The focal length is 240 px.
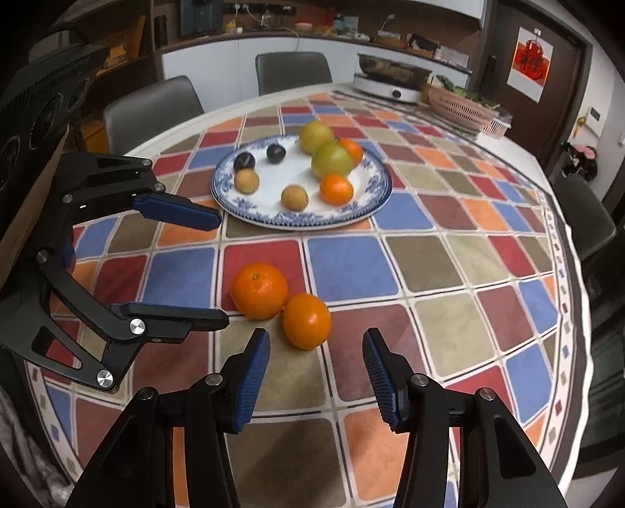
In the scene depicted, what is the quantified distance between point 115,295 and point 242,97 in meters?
1.189

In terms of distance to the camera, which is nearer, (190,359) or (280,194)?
(190,359)

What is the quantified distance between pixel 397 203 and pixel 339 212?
0.083m

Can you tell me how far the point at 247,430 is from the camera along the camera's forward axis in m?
0.122

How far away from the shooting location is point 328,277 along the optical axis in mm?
194

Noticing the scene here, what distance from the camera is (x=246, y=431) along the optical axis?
0.121 m

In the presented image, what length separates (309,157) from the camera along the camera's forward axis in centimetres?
30.5

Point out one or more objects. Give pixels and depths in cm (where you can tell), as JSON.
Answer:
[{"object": "plate", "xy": [375, 199], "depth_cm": 24.0}, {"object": "kitchen counter", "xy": [219, 59]}, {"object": "induction cooker", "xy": [391, 88], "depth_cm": 55.0}]

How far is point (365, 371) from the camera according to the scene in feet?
0.495

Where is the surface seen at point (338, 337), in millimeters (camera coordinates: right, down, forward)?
(16, 48, 165)

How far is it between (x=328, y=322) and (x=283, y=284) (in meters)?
0.039

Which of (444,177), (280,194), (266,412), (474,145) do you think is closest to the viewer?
(266,412)

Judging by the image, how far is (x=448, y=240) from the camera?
233mm

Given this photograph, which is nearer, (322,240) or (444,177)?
(322,240)

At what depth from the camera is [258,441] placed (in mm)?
118

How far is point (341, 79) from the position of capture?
1.376 meters

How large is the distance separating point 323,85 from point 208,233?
2.536 ft

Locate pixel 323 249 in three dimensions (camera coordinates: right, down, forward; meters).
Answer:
(0.006, -0.017, 0.212)
